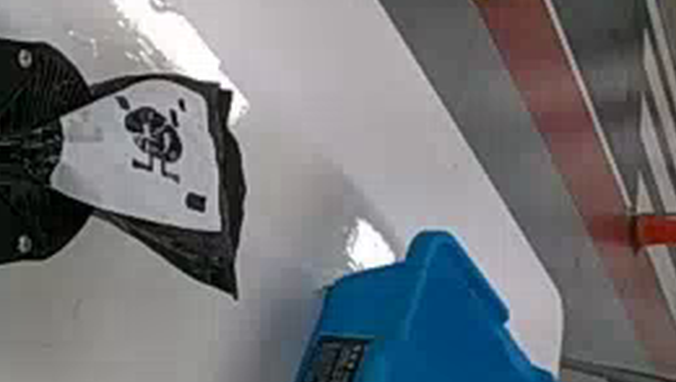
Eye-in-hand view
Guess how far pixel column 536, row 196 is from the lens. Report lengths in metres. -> 3.076 m
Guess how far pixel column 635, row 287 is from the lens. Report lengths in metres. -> 4.675 m
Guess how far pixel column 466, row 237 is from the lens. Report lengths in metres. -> 0.515 m
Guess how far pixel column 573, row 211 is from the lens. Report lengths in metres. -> 3.569 m
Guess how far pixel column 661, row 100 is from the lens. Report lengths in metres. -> 6.294 m
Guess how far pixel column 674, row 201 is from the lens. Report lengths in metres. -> 6.434 m
